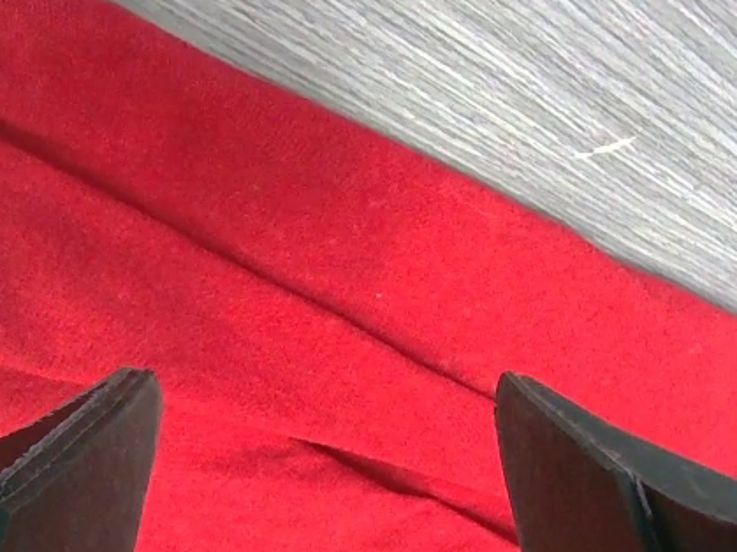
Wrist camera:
what depth is the spot at pixel (176,166) at 0.180 m.
Looking at this photo, what's the depth of the spot at pixel (356,287)? 0.213 m.
Quick one: depth of the spot at pixel (187,130)? 0.178 m.
Where along the depth axis is the spot at pixel (440,97), counting from the camera? 0.205 m.
Determine the distance from the spot at pixel (187,130) to the spot at pixel (298,254). 0.047 m.
What is the depth value of the spot at pixel (298,254)? 0.202 m.
How far away does the spot at pixel (150,25) sit from the point where this was shot? 0.166 m.
Say the depth of the spot at pixel (628,62). 0.224 m.
